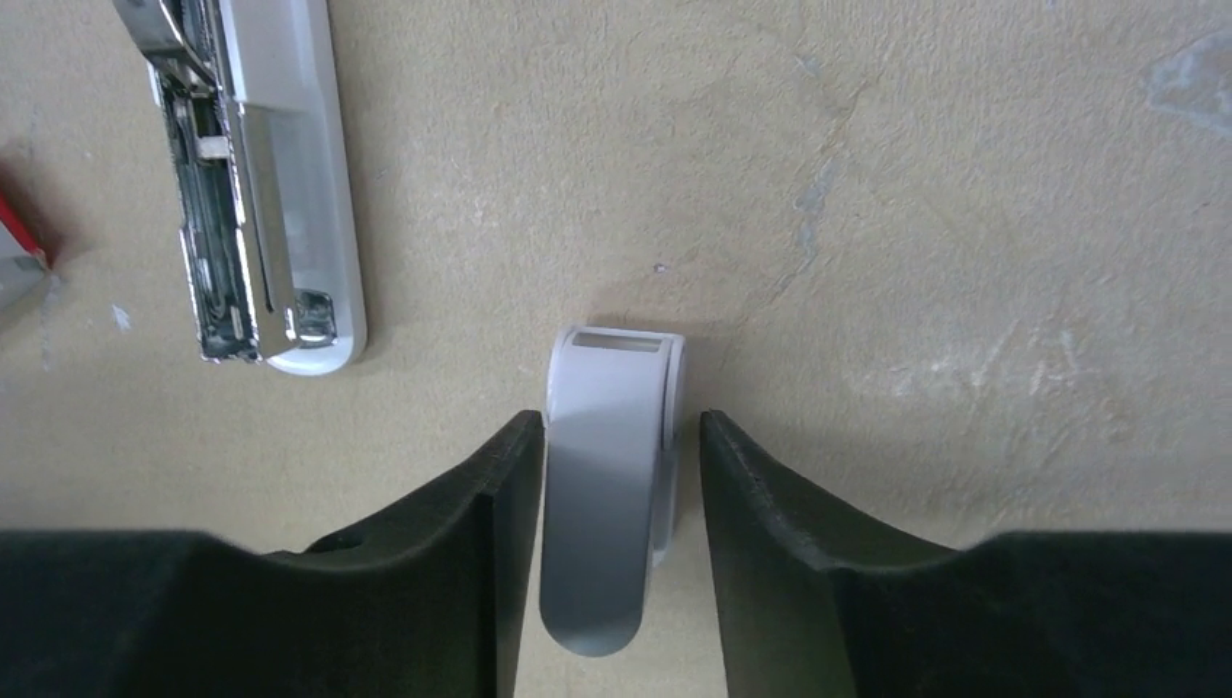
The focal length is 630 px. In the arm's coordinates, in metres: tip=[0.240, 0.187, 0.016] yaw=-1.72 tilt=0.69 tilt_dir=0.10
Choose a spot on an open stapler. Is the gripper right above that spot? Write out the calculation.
Open stapler: at (278, 189)
Spot straight below the gripper: (621, 423)
Offset right in the image ~ -0.072 m
Offset up in the image ~ 0.054 m
Image right, in the arm's axes = (cos(yaw), sin(yaw)) = (cos(-1.72), sin(-1.72)) = (-0.149, -0.989)
Image up, in the arm's axes = (-sin(yaw), cos(yaw)) = (0.989, -0.149)
Move = offset right * image right + offset up * image up = -0.072 * (-0.149, -0.989) + 0.054 * (0.989, -0.149) = (0.064, 0.063) m
New position = tip + move = (0.240, 0.187) + (0.064, 0.063) = (0.304, 0.250) m
Length of the move = sqrt(0.064**2 + 0.063**2) = 0.090 m
Lined up (within 0.02 m)? 0.090 >= 0.02, so no
